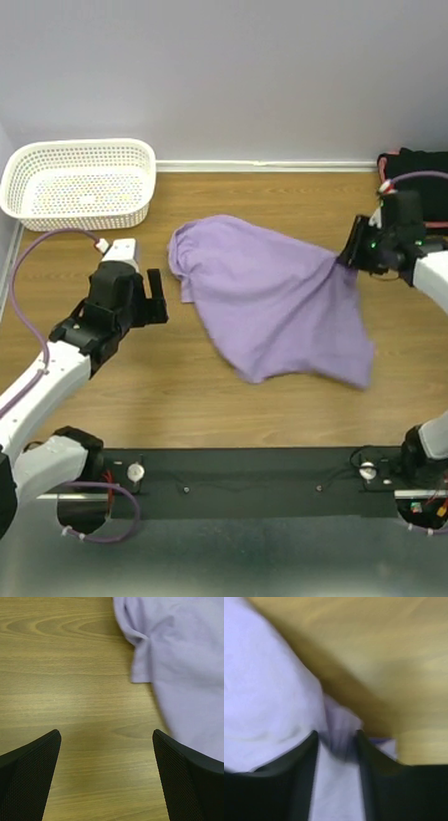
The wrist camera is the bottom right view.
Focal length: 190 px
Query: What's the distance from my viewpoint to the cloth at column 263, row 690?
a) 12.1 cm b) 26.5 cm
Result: b)
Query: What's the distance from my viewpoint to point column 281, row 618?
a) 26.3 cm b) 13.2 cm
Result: a)
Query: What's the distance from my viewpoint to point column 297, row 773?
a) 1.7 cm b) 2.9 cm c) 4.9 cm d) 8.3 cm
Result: d)
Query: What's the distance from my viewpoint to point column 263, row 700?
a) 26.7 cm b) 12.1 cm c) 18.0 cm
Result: a)
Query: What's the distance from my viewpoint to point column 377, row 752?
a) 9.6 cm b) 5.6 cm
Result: a)
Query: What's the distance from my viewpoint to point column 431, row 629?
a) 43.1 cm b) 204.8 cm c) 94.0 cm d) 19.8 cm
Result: d)
